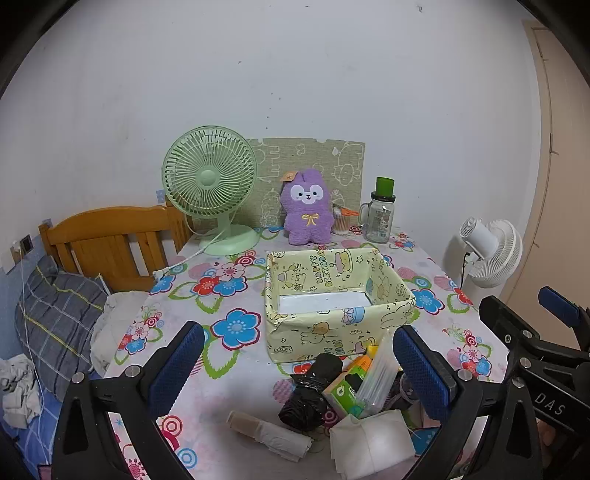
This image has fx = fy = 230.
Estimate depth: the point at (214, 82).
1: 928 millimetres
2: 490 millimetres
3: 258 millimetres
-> 2: 490 millimetres
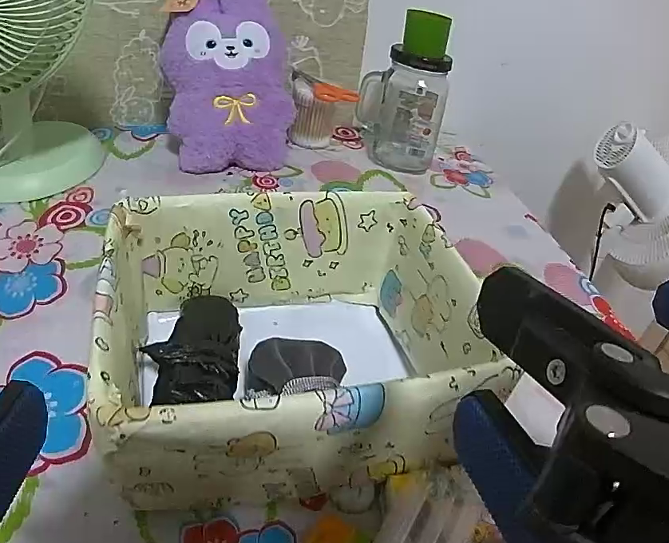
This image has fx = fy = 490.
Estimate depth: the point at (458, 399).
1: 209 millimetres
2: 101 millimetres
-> 1: 209 millimetres
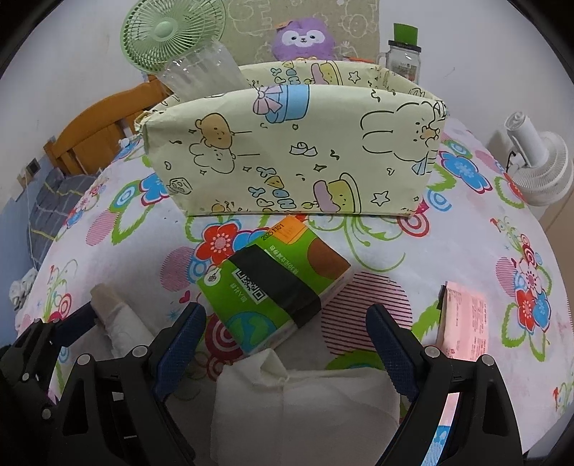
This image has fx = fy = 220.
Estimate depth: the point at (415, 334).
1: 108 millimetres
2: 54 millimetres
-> 1: 108 millimetres
